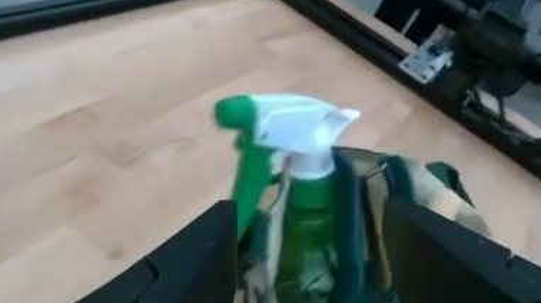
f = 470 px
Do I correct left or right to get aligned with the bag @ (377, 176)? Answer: Right
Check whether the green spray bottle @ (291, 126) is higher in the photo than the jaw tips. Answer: Yes
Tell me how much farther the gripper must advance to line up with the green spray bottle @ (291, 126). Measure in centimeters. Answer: Roughly 10.9 centimeters
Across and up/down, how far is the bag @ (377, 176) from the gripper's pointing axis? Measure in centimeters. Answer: Right 4.8 centimeters, then down 4.7 centimeters
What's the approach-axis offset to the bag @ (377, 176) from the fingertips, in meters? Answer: Roughly 0.120 meters
